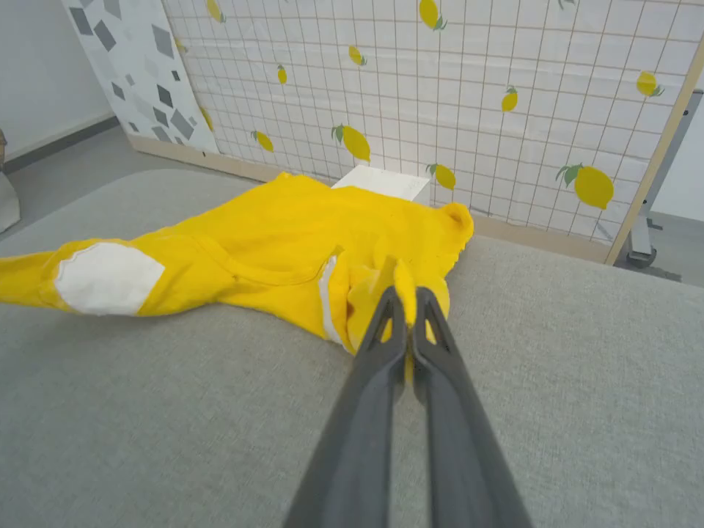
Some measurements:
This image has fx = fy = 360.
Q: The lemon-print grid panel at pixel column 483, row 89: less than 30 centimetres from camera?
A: No
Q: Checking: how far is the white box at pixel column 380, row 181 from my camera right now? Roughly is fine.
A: 93 centimetres
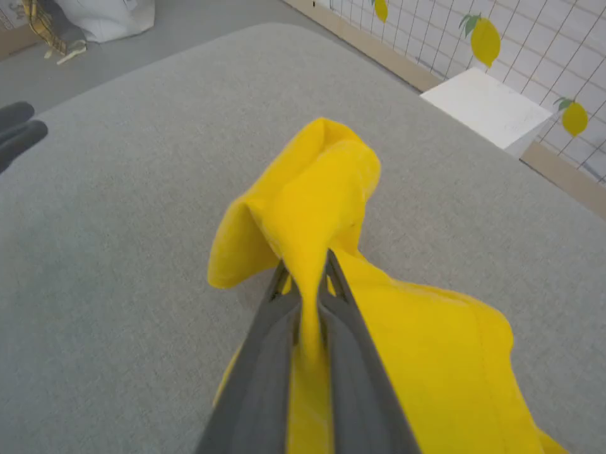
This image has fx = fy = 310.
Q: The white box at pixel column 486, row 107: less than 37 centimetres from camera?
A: No
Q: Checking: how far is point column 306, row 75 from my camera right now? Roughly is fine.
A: 38 centimetres
